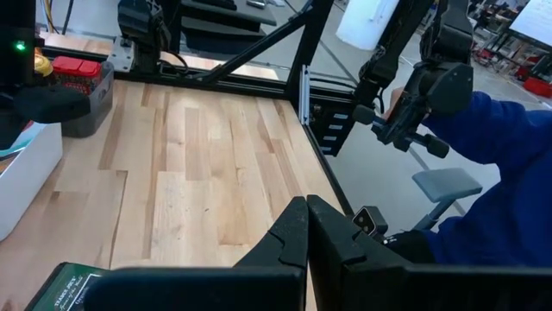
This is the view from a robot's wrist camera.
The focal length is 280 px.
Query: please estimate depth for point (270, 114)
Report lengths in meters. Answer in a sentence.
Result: Seen from the camera, point (270, 114) lies at a depth of 0.688 m.
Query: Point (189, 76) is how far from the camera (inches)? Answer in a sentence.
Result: Along the camera's viewing axis, point (189, 76) is 26.3 in out.
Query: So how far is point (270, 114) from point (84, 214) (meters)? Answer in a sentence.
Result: distance from point (270, 114) to point (84, 214) is roughly 0.437 m
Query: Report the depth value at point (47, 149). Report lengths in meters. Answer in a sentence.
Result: Measured from the camera, point (47, 149) is 0.360 m away.
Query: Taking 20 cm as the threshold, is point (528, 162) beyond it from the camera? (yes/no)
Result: Yes
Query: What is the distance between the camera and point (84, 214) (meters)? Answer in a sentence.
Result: From the lens, point (84, 214) is about 0.370 m away.
